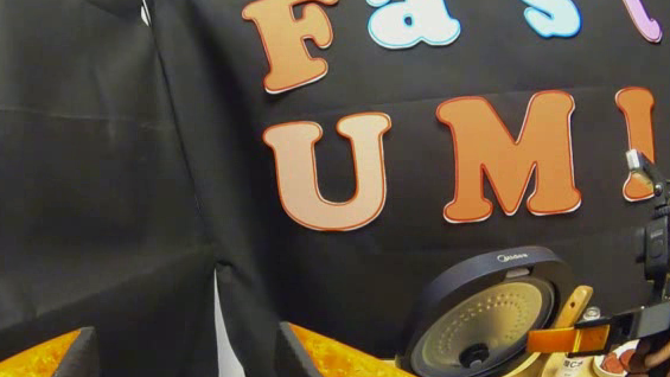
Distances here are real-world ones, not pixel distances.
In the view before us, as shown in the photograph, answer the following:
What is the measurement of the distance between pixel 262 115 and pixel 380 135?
338 millimetres

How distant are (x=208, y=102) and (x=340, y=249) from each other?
62.2 centimetres

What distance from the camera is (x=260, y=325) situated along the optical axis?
1146mm

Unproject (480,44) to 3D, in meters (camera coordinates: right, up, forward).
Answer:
(0.409, 0.385, 0.863)

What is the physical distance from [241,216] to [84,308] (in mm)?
603

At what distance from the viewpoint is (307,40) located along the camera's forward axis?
0.974 m

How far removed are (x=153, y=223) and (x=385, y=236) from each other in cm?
59.1

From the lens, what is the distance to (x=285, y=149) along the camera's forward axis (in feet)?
3.375

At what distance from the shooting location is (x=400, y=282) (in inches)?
38.96

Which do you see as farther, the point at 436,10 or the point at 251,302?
the point at 251,302

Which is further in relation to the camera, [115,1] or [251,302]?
[251,302]

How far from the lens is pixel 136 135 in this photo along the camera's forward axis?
842mm

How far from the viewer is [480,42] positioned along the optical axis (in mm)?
864

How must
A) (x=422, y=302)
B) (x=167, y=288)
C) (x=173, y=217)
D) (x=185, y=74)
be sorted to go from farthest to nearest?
(x=185, y=74), (x=173, y=217), (x=167, y=288), (x=422, y=302)

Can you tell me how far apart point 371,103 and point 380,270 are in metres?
0.484

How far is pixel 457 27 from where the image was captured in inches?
34.43

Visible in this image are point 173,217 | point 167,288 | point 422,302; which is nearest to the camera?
point 422,302

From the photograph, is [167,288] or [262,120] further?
[262,120]

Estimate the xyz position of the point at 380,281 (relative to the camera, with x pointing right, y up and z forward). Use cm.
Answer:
(13.6, -27.7, 100.5)

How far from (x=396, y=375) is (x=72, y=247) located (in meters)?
0.647

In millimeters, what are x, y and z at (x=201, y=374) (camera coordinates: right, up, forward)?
(-365, -683, 1032)

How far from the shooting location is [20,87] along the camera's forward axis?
0.473 meters

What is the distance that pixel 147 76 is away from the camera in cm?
95.8
